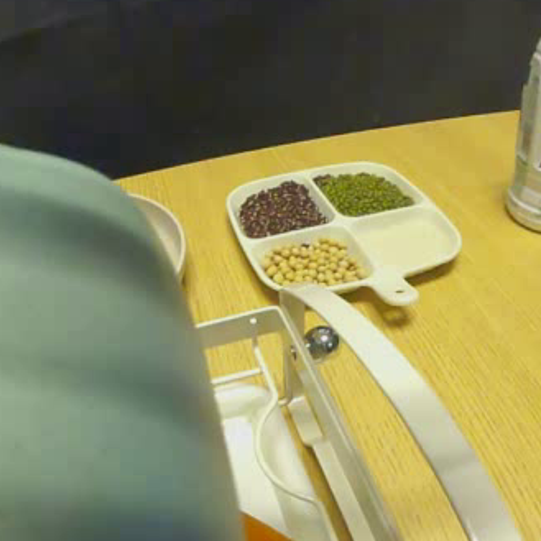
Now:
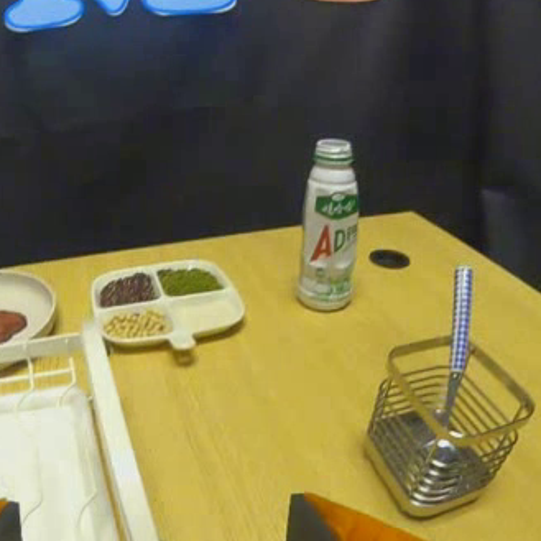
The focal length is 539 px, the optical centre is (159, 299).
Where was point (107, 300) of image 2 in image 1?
[255, 224]
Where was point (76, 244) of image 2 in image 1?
[183, 146]
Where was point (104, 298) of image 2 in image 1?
[249, 222]
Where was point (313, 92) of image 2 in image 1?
out of view
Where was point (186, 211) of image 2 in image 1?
[313, 102]
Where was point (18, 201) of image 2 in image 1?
[98, 99]
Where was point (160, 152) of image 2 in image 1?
[275, 28]
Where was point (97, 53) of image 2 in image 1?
out of view
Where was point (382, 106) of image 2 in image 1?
out of view
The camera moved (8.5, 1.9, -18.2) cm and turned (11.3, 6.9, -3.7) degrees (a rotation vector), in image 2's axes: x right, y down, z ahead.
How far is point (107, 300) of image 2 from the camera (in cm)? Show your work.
Same point in image 1: (255, 224)
Lens distortion: too large to triangulate
Estimated depth ≈ 58.7 cm
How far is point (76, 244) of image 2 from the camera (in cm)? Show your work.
Same point in image 1: (183, 146)
Lens distortion: too large to triangulate
Estimated depth ≈ 83.2 cm
